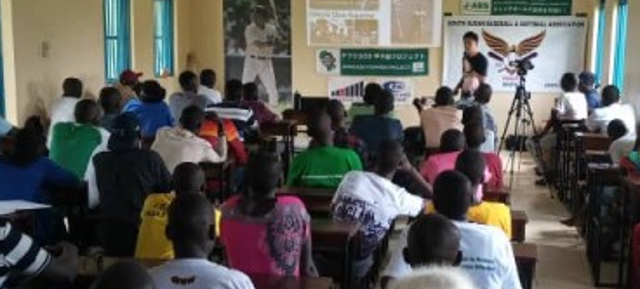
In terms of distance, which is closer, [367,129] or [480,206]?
[480,206]

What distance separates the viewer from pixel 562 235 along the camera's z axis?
23.1ft

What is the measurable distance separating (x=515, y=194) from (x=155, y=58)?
4.48 metres

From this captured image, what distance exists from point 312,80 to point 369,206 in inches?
314

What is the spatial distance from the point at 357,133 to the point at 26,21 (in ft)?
9.30

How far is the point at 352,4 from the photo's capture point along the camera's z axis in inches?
475

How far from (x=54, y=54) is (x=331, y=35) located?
4.45 meters

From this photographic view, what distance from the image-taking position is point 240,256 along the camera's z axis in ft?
11.9

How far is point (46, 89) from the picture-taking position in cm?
829

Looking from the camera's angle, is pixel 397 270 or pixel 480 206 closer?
pixel 397 270

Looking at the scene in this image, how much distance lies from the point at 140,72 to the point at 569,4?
5.12 m

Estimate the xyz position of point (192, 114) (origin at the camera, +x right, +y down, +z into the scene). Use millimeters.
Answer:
(-812, -193, 6380)

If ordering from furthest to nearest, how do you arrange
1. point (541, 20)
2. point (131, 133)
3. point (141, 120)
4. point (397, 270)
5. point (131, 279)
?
point (541, 20) > point (141, 120) > point (131, 133) > point (397, 270) > point (131, 279)

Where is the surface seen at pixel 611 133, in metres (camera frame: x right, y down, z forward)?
(2.11, -0.08, 7.10)

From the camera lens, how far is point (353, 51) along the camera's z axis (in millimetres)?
12219

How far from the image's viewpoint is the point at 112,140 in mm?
5329

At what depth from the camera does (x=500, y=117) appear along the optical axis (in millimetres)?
12193

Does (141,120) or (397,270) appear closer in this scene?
(397,270)

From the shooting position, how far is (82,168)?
606 centimetres

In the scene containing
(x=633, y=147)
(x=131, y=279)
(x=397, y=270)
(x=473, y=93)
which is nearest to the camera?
(x=131, y=279)

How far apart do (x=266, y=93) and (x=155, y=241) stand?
27.3 feet

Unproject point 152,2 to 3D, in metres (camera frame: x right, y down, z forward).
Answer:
(-1.82, -1.54, 10.93)

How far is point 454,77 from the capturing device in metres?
12.1
